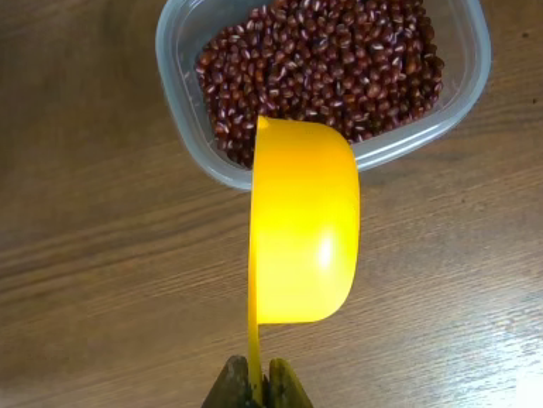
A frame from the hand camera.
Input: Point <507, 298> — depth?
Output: ~0.300 metres.
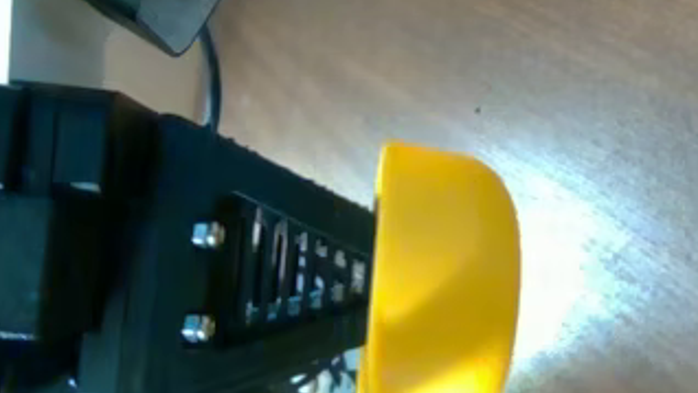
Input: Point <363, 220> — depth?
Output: ~0.169 metres.
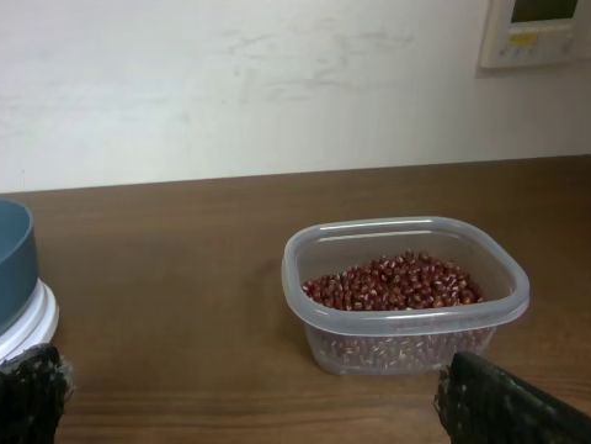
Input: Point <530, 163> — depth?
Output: ~0.644 metres.
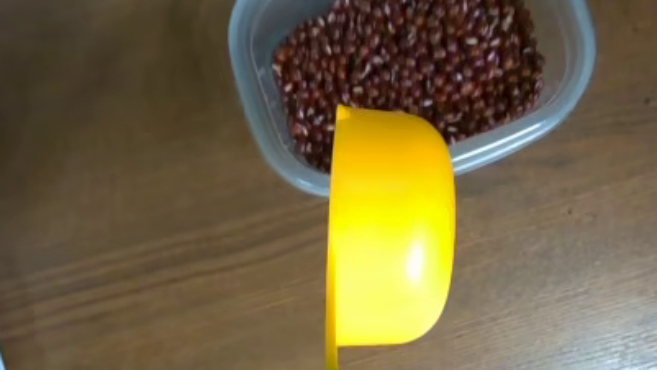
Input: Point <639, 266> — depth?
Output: ~0.299 metres.
